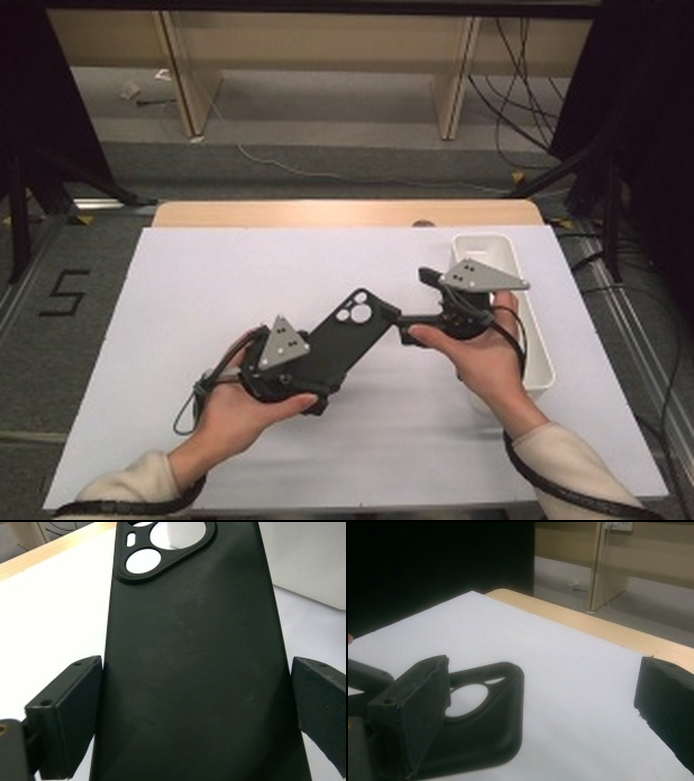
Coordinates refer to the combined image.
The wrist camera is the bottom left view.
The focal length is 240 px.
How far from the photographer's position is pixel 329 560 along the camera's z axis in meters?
0.234

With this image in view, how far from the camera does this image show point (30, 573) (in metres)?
0.337

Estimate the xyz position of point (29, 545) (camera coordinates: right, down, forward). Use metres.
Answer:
(-0.917, -0.683, 1.568)

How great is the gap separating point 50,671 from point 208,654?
19.0cm

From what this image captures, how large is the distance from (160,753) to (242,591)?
0.069 metres

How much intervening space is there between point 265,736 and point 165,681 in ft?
0.127

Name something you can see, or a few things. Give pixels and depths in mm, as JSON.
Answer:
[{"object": "phone case", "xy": [191, 665], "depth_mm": 88}, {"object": "white bin", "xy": [330, 563], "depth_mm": 235}]

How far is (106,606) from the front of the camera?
28.5 cm

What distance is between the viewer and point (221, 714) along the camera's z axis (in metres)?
0.083

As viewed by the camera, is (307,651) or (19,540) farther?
(19,540)

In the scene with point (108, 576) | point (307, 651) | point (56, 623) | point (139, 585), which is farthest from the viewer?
point (108, 576)

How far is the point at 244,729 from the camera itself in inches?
3.23

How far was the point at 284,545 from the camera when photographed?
0.251m

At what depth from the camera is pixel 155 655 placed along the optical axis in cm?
9.0

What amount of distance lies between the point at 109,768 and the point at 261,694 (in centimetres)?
5.6

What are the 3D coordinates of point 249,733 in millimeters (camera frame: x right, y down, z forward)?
(26, 28, 82)

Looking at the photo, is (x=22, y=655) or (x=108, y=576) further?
(x=108, y=576)

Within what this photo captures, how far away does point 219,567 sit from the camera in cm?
10.3
